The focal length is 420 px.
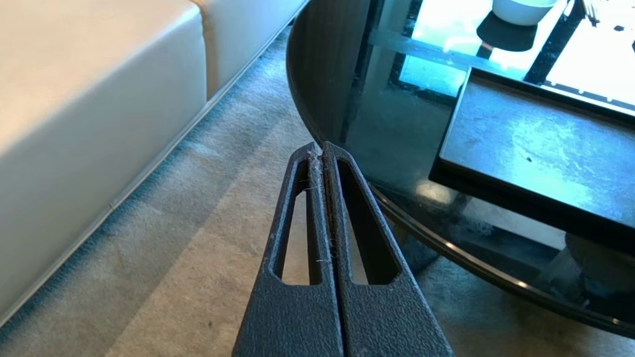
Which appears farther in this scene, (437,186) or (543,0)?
(543,0)

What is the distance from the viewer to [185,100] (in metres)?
0.959

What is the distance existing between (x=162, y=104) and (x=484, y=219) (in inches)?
25.93

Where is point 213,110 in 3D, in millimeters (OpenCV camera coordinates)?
(-321, -208, 1271)

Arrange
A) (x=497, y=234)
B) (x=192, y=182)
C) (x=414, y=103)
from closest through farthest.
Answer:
(x=497, y=234) < (x=414, y=103) < (x=192, y=182)

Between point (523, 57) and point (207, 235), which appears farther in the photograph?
point (207, 235)

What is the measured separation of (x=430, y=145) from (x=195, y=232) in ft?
1.968

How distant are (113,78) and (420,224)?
1.763 feet

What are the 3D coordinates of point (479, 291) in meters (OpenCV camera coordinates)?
(0.343, 0.243, 0.930)

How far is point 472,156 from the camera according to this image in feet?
1.867

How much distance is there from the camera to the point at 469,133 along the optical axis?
0.600 metres

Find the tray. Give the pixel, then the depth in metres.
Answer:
(552, 160), 0.582 metres

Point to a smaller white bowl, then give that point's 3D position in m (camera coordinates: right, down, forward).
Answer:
[522,0], at (0.416, -0.364, 0.898)

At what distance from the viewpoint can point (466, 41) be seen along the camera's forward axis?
79.9cm

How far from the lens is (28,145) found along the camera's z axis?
0.549m

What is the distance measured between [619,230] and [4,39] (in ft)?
3.044

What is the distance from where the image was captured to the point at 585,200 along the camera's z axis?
0.539 m

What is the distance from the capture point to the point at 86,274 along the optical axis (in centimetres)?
85.1

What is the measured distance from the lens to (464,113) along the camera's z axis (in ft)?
2.073
